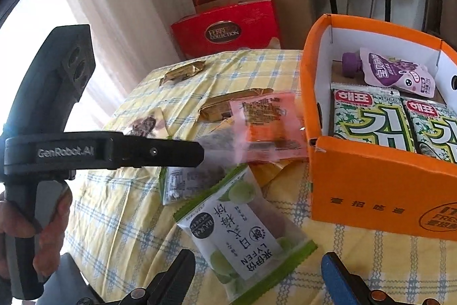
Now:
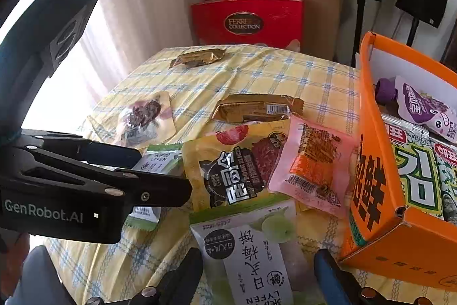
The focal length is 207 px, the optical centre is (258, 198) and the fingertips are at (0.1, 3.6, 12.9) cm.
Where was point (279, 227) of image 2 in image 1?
[242, 190]
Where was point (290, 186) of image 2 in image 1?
[251, 153]
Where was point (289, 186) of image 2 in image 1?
[250, 153]
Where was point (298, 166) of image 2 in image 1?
[251, 135]
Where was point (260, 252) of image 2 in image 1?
[235, 217]
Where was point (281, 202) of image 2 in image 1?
[240, 171]
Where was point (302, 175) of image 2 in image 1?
[257, 140]
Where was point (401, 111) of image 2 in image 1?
[368, 79]
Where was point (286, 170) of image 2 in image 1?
[244, 143]
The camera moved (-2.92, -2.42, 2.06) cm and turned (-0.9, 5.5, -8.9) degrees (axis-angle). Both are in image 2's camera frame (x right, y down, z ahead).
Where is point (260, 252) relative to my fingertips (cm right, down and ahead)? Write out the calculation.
Match in image 1: (235, 217)
Lens distortion: small
Corrected for the turn = (235, 217) rotated by (0.9, -5.5, 8.9) degrees = (212, 209)
Disparity in x = 212 − 260 = -48 px
Pixels from centre = 212 − 258 = -46 px
Depth = (focal length × move right − pixels from centre × move ahead) / disparity = (207 × (-2.92) − (-46) × 2.06) / (-48) = (-604.44 − (-94.76)) / (-48) = -509.68 / (-48) = 10.6 cm
Right of the camera = (x − centre x) × depth / focal length = (260 − 258) × 10.6 / 207 = 0.1 cm
Down from the camera = (y − centre y) × depth / focal length = (252 − 198) × 10.6 / 207 = 2.8 cm
From the fingertips = (right, down, depth) − fingertips = (0.1, 2.8, 10.6) − (0.1, 3.6, 12.9) = (0.0, -0.8, -2.3) cm
If I closed now, would that point be between the fingertips? maybe
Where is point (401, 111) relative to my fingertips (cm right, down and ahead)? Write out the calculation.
Match in image 1: (368, 79)
Lens distortion: too large to triangulate
Estimated depth ≈ 16.8 cm
Right of the camera ≈ 15.4 cm
Down from the camera ≈ -9.3 cm
From the fingertips = (right, down, depth) − fingertips = (15.4, -9.3, 16.8) − (0.1, 3.6, 12.9) = (15.3, -12.9, 3.9) cm
If I closed now, would that point be between the fingertips? no
